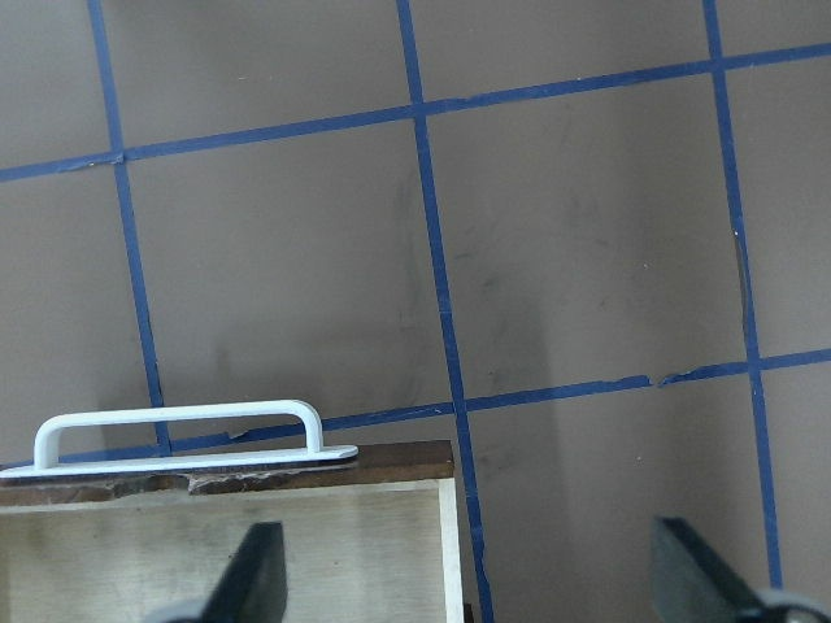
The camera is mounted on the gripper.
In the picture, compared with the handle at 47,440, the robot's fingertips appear lower.
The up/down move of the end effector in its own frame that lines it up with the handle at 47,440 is 3.6 centimetres down.
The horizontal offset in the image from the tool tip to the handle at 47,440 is 23.0 centimetres to the left.
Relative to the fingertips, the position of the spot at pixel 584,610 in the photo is lower.
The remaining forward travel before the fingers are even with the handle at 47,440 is 18.5 centimetres.
